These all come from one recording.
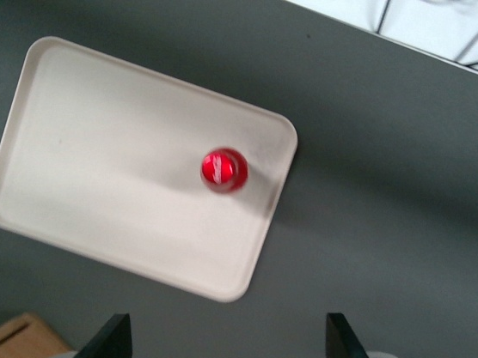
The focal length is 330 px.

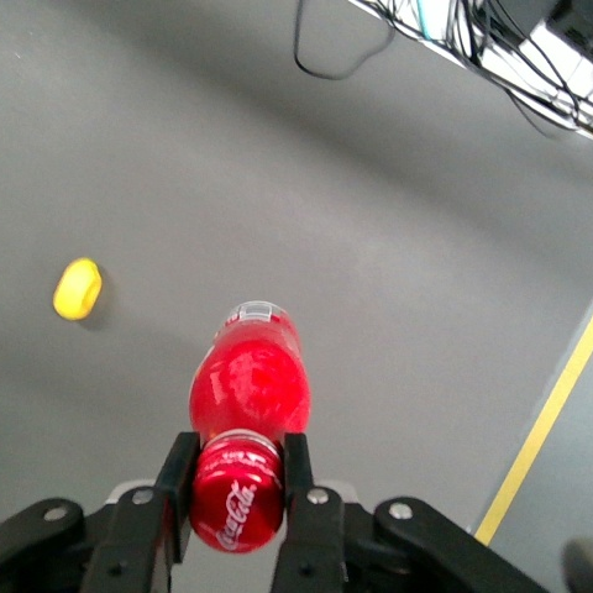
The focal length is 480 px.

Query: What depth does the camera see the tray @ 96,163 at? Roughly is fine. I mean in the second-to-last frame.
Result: Around 45 cm.
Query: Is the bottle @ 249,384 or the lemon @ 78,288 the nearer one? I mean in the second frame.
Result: The bottle is nearer the lens.
